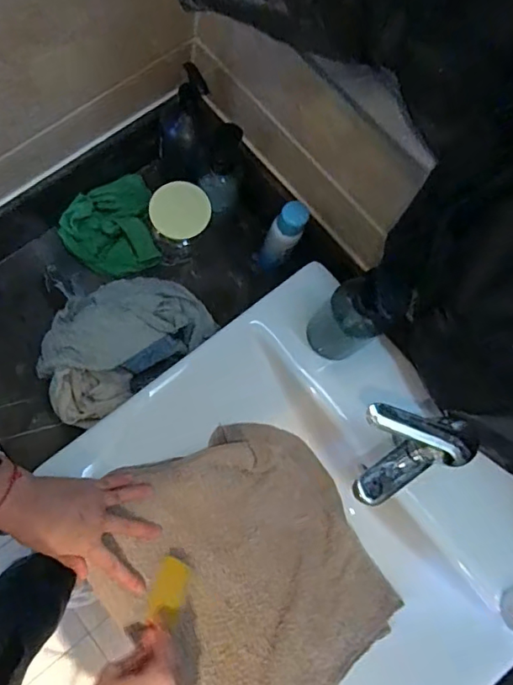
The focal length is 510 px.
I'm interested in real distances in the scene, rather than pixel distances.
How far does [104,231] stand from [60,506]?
0.432 metres

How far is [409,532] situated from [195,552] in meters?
0.258

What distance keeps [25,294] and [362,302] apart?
1.607 feet

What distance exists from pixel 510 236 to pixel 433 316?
11.9 centimetres

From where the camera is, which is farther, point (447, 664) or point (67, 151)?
point (67, 151)

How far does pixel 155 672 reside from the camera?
40.8 centimetres

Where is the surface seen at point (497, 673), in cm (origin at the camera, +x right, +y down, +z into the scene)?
(24.0, 34.3, 57.0)

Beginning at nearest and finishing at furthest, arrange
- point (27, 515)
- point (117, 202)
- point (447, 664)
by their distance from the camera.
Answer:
point (27, 515), point (447, 664), point (117, 202)

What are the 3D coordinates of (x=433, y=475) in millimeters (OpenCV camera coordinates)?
(200, 158, 647)

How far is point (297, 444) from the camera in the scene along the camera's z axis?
2.234 feet

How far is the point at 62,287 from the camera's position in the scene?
0.740 meters

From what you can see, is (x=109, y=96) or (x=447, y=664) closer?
(x=447, y=664)

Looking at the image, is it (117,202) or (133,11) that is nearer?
(133,11)

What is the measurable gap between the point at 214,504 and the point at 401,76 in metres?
0.478

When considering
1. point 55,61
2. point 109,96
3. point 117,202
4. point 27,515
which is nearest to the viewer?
point 27,515

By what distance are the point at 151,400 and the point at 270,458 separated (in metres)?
0.175

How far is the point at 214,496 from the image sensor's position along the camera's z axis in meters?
0.624

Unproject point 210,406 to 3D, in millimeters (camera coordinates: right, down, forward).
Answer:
(-62, 80, 630)

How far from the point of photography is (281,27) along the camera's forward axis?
41.7 cm

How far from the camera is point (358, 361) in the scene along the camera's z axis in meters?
0.638

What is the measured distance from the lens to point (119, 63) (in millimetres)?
625

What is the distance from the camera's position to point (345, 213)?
711 mm

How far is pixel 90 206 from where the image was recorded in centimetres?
74.1
